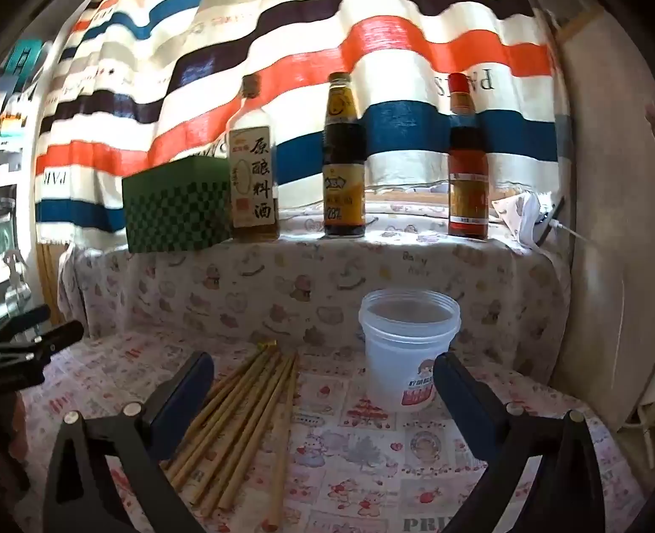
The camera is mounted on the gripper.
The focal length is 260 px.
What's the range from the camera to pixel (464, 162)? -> 30.1 centimetres.
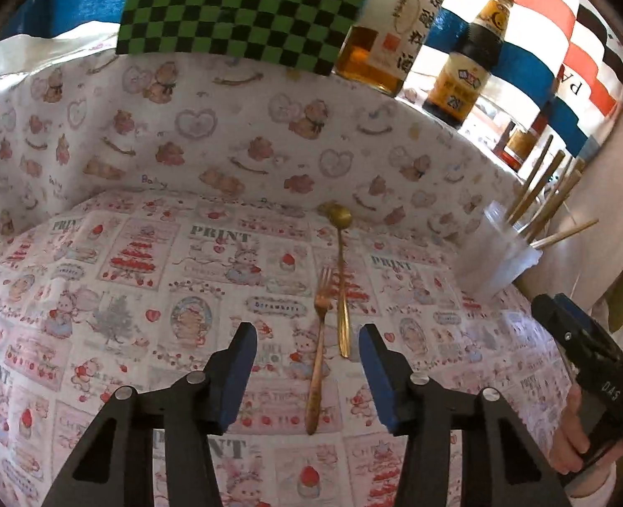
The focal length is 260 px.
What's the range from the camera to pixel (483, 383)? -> 18.0 centimetres.
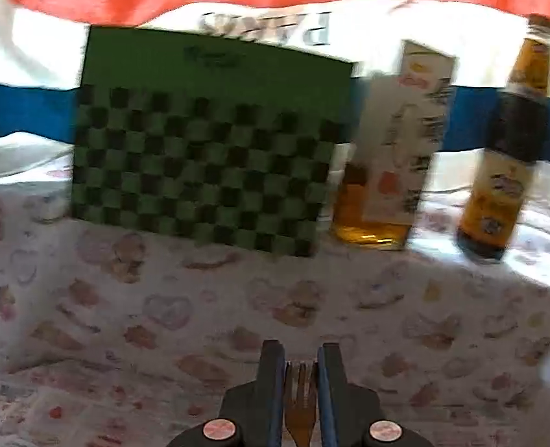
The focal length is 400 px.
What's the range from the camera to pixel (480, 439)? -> 29.5 centimetres.
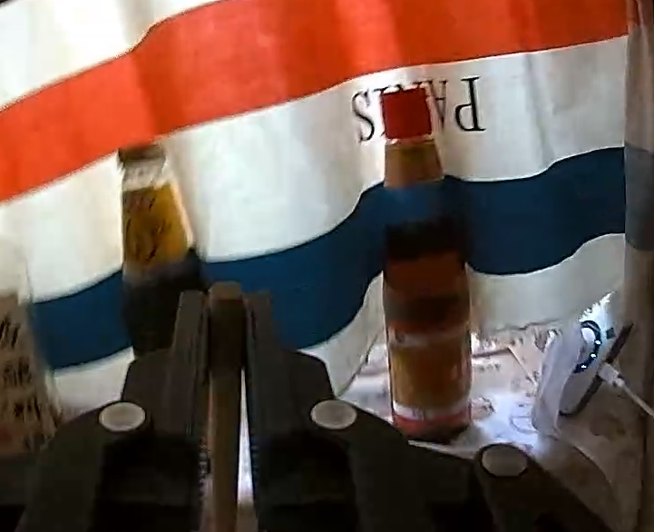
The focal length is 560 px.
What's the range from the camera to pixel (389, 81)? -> 37.3 centimetres.
